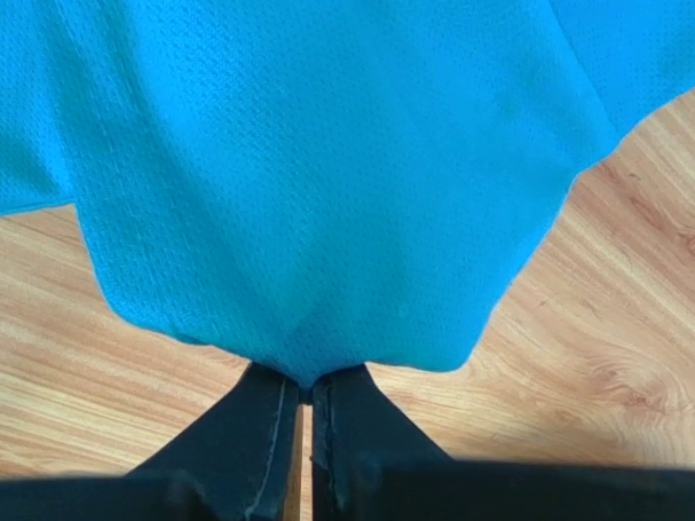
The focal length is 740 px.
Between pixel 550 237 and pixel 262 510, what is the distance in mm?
181

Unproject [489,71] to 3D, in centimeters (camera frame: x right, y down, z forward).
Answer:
(3.3, -4.5, 17.6)

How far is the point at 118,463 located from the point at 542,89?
17.4cm

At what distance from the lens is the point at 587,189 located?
219 millimetres

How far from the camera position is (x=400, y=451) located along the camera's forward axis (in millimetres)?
84

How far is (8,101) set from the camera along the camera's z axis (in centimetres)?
16.2

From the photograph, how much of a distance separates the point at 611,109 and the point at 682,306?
93 mm

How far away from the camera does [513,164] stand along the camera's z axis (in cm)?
18.7

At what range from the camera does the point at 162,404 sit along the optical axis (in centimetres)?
22.9

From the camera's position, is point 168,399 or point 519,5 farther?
point 168,399

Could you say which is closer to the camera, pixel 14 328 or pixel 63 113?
pixel 63 113

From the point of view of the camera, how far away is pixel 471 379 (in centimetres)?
25.6

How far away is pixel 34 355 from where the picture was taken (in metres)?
0.21

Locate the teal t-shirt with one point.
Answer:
[303, 103]

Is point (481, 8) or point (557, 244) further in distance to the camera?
point (557, 244)

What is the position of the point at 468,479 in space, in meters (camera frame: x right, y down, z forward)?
(0.006, 0.010, 0.035)

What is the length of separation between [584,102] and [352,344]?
0.325ft

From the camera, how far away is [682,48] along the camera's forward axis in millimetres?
195
